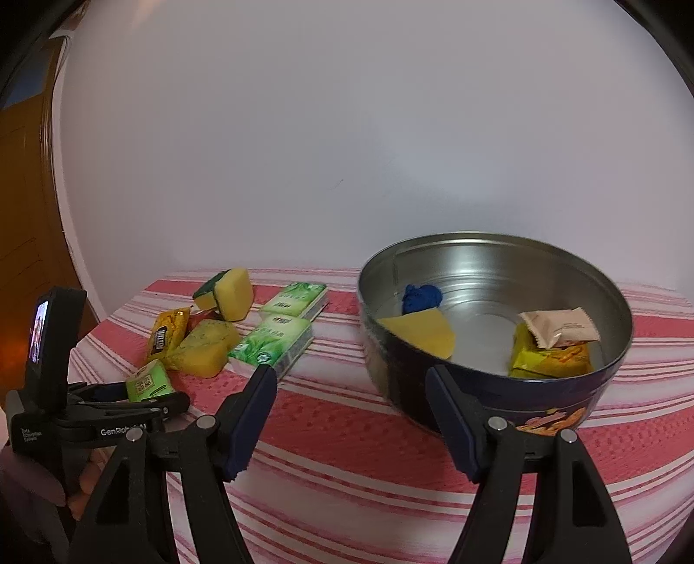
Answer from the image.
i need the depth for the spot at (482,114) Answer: 21.7 centimeters
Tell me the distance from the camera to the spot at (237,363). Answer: 21.9 centimeters
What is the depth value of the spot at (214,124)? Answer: 32.6 centimeters
